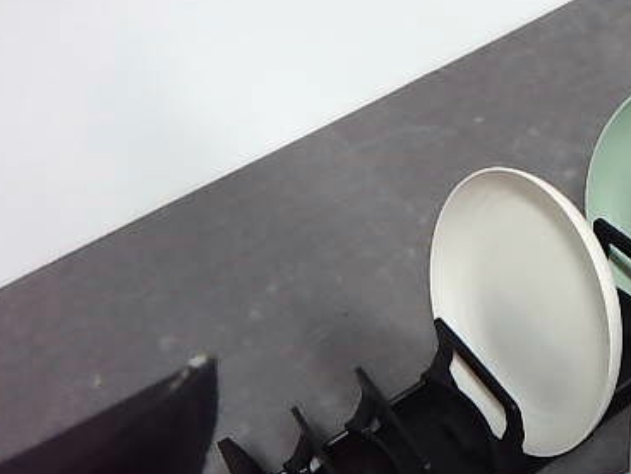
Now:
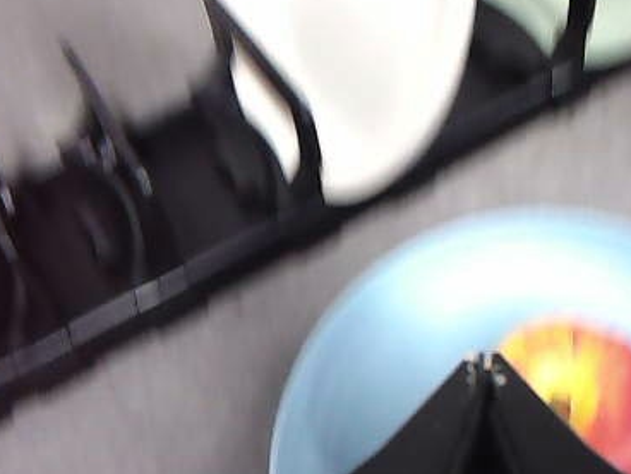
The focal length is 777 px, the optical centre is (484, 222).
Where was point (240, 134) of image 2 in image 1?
[461, 410]
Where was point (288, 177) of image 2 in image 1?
[497, 439]
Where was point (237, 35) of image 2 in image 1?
[458, 350]
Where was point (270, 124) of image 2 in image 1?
[482, 406]
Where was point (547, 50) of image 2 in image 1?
out of view
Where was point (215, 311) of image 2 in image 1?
out of view
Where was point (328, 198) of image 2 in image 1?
[527, 456]
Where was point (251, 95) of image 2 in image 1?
[466, 383]
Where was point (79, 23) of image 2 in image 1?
[331, 320]
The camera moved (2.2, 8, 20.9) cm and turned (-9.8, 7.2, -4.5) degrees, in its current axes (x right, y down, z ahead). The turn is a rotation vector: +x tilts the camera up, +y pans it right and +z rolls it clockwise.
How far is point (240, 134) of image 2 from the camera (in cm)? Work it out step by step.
Match in image 1: (461, 410)
Lens distortion: small
Corrected for the turn = (461, 410) rotated by (9.8, -7.2, 4.5) degrees = (355, 269)
Disparity in y = 269 - 134 = 135 px
Pixels from centre = 269 - 222 = 47 px
Depth = (focal length × move down - pixels from centre × move ahead) / disparity = (777 × 8 - 47 × 20.9) / 135 = (6216 - 982.3) / 135 = 5233.7 / 135 = 38.8 cm
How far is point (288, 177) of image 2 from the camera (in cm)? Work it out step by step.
Match in image 1: (497, 439)
Lens distortion: small
Corrected for the turn = (497, 439) rotated by (9.8, -7.2, 4.5) degrees = (388, 298)
Disparity in y = 298 - 177 = 121 px
Pixels from centre = 298 - 222 = 76 px
Depth = (focal length × move down - pixels from centre × move ahead) / disparity = (777 × 8 - 76 × 20.9) / 121 = (6216 - 1588.4) / 121 = 4627.6 / 121 = 38.2 cm
